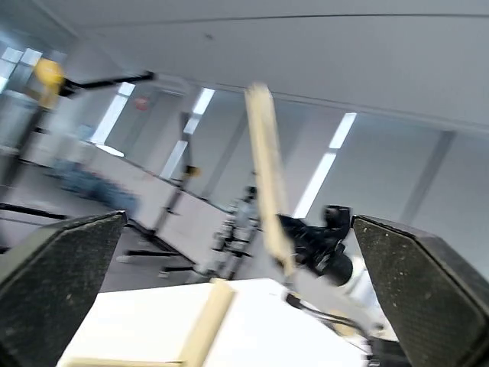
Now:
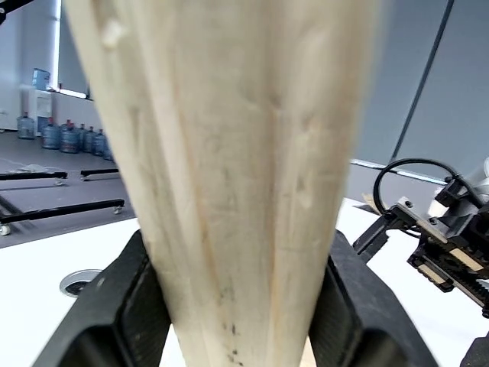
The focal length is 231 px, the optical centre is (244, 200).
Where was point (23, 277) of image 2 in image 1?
out of view
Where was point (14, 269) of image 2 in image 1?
out of view
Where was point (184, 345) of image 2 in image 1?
out of view
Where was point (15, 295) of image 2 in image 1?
out of view
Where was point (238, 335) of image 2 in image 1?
out of view
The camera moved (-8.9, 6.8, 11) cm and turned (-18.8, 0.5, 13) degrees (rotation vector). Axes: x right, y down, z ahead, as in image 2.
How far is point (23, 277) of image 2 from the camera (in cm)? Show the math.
In image 1: out of view, so can't triangulate
Depth by eye ≈ 26.7 cm
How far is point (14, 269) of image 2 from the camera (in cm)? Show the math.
In image 1: out of view, so can't triangulate
Depth by eye ≈ 27.5 cm
